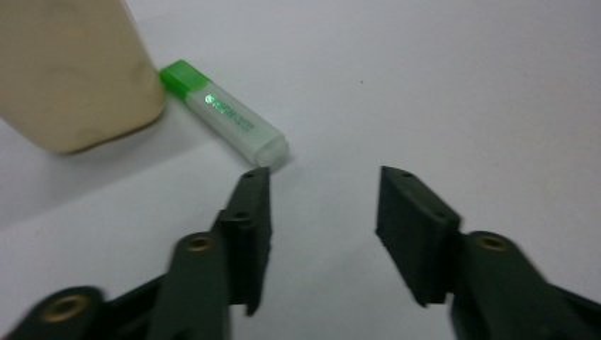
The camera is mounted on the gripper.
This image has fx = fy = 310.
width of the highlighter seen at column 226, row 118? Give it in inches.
The physical width of the highlighter seen at column 226, row 118 comes out to 0.9 inches.
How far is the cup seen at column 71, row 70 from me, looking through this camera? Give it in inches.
The depth of the cup seen at column 71, row 70 is 6.1 inches.
